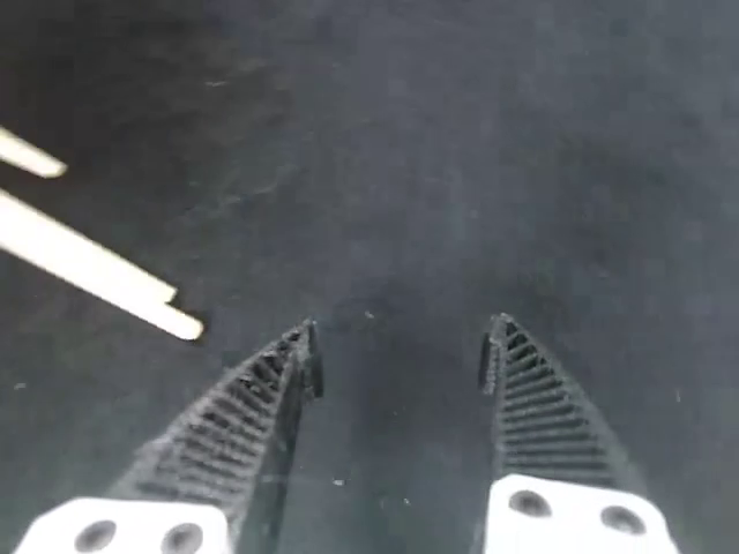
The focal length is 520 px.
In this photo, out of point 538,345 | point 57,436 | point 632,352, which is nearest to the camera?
point 538,345

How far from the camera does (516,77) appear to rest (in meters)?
0.176

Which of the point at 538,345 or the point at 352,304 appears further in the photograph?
the point at 352,304

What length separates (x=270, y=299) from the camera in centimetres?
15.9

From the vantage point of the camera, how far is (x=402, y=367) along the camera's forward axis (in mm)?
164

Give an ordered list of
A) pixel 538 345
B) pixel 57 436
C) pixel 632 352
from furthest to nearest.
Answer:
pixel 632 352
pixel 57 436
pixel 538 345

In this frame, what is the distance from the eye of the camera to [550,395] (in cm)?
10.1

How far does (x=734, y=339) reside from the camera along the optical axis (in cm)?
18.4

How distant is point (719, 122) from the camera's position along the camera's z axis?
0.616ft

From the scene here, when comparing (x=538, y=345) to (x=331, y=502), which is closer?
(x=538, y=345)

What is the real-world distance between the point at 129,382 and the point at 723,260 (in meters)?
0.200

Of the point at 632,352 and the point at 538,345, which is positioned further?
the point at 632,352

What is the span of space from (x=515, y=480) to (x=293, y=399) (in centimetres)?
5.1

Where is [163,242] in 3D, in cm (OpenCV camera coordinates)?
(-5.9, -0.8, 15.4)

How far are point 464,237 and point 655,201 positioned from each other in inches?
2.76

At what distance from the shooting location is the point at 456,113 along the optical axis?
0.564ft

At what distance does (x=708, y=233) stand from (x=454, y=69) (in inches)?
4.18

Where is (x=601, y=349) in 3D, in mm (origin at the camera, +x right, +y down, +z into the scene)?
(79, 27, 176)

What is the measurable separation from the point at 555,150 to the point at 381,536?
136 millimetres

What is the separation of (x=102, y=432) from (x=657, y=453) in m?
0.175

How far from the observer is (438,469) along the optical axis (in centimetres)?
16.4

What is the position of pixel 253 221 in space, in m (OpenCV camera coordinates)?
(-0.033, -0.015, 0.159)

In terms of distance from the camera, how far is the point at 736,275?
185 millimetres
